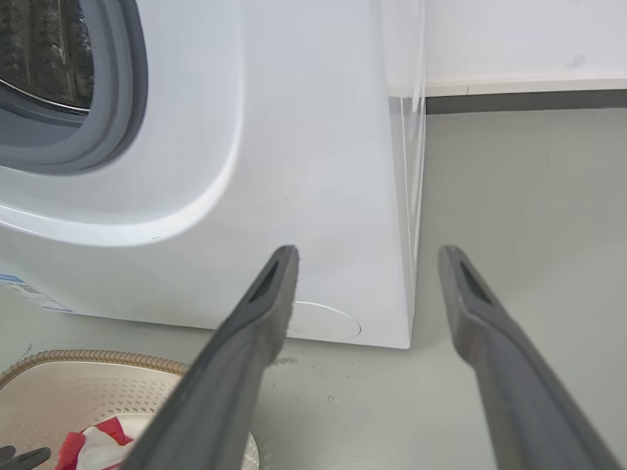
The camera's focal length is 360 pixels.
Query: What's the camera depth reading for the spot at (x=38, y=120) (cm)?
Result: About 37.9 cm.
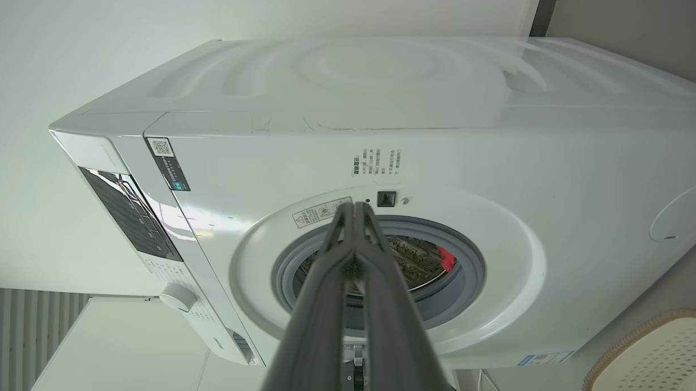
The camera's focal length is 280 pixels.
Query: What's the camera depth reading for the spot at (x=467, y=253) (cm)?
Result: About 38.9 cm.
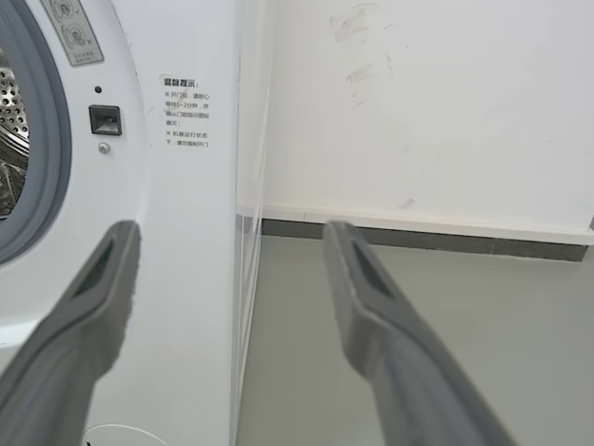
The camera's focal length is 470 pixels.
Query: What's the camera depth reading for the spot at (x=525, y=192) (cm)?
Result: About 98.7 cm.
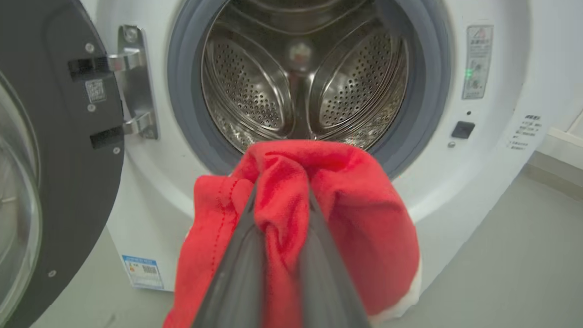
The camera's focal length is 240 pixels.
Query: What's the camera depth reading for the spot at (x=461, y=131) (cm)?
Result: About 31.3 cm.
